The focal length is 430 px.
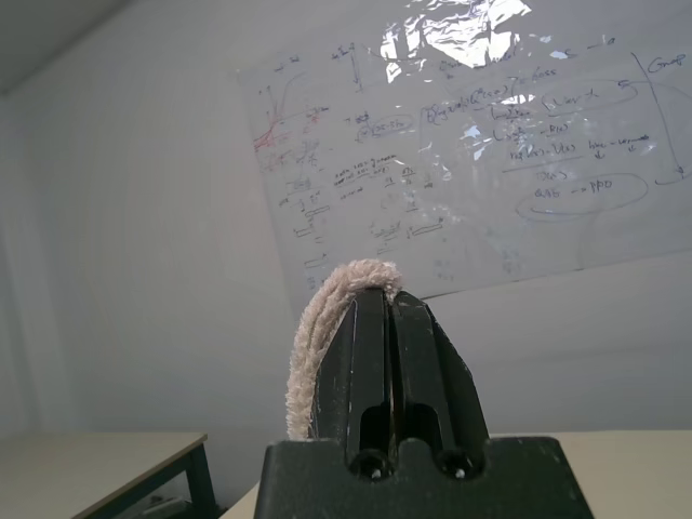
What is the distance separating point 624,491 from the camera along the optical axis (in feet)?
2.068

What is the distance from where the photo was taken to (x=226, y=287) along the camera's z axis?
1593mm

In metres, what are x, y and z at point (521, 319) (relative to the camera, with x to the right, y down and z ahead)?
(0.496, 0.161, 1.163)

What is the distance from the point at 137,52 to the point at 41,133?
71.5 centimetres

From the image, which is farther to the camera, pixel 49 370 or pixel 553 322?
pixel 49 370

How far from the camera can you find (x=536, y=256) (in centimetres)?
112.7

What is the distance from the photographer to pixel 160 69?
5.254 feet

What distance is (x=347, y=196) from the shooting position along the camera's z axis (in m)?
1.335

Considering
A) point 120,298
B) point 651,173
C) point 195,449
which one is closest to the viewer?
point 651,173

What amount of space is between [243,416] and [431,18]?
4.921 feet

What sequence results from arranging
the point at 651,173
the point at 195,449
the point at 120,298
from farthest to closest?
the point at 120,298
the point at 195,449
the point at 651,173

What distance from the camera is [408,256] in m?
1.277

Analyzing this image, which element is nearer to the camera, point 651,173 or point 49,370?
point 651,173

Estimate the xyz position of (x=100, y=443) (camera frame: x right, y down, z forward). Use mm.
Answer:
(-885, 669, 1534)

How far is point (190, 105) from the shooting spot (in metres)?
1.559

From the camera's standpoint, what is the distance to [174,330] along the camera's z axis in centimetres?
173.8

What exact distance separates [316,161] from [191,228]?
1.955 ft

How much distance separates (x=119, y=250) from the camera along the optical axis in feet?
5.982

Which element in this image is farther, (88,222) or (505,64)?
(88,222)

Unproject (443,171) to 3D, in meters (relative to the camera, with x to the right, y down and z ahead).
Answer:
(0.290, -0.255, 1.200)

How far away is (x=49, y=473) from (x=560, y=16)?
1991mm

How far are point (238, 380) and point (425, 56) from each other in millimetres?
1289

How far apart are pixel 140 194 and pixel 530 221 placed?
1471mm
